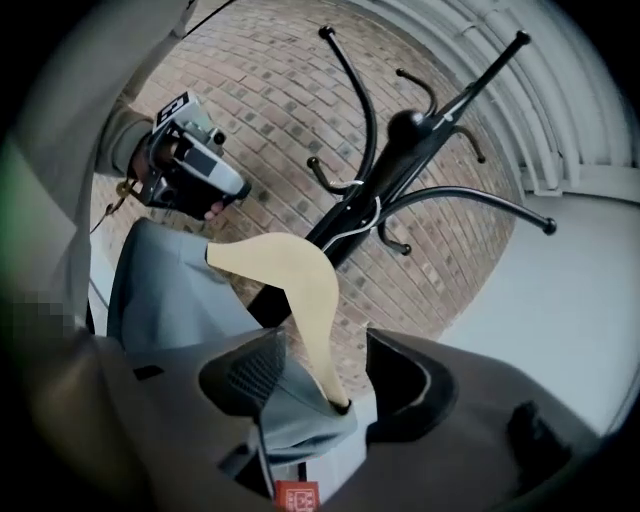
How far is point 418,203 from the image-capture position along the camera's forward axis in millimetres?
531

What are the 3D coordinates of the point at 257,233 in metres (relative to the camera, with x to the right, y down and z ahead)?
(-0.225, -0.074, 0.509)

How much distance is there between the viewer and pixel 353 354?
0.691 m

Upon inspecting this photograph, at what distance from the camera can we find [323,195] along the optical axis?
1.630 feet

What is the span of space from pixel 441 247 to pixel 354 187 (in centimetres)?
65.9

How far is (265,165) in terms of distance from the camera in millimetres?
456

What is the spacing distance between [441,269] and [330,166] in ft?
2.237

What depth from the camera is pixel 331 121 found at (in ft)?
1.431

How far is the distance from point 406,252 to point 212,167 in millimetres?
313

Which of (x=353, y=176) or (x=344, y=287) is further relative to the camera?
(x=344, y=287)

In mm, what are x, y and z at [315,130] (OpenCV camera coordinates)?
(-20, -433, 441)

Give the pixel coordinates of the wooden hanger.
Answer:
(290, 275)

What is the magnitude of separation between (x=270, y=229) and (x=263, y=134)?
343mm

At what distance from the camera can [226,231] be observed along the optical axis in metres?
0.498

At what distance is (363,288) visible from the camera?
593 mm

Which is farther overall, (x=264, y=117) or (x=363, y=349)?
(x=363, y=349)

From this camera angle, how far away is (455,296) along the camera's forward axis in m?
0.681
